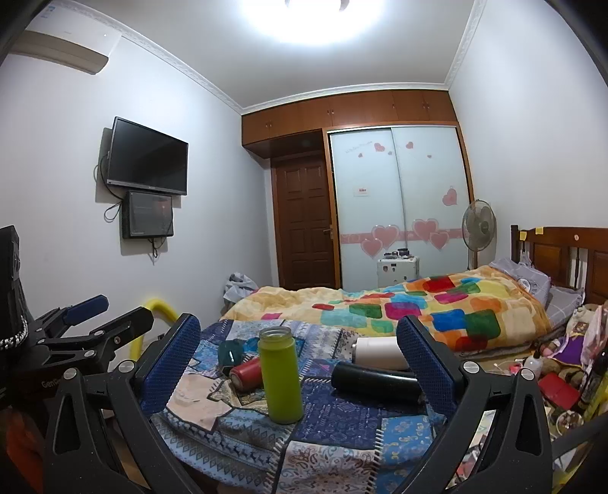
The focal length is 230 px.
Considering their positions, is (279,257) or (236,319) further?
(279,257)

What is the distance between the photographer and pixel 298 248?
319.2 cm

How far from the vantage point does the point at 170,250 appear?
1546mm

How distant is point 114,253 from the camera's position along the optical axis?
107.4 centimetres

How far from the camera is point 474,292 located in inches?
35.03

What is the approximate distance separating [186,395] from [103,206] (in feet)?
3.938

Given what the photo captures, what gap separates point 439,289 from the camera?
1074mm

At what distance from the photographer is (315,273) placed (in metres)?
3.138

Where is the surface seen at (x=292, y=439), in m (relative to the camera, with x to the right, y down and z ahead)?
(-0.007, 0.302, 0.292)

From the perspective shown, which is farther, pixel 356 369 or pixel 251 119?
pixel 251 119

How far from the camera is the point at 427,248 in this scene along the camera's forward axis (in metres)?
2.116

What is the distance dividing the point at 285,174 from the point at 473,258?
2.578 m

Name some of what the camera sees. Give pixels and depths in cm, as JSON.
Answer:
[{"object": "colourful quilt", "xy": [437, 308], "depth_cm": 88.9}, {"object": "dark teal cup", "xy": [230, 350], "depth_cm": 54.3}, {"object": "patchwork cloth", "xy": [353, 417], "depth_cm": 33.7}, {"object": "green cup", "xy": [279, 374], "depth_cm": 33.4}, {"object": "yellow tube", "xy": [157, 306], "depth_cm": 132.8}, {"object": "red cup", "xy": [246, 372], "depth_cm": 45.0}]

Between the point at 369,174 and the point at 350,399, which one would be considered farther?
the point at 369,174

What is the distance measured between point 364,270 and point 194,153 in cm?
200.0

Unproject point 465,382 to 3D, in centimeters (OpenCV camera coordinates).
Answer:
(6.7, 5.2, 6.4)

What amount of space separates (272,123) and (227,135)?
558 mm

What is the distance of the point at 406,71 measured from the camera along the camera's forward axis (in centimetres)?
170.8
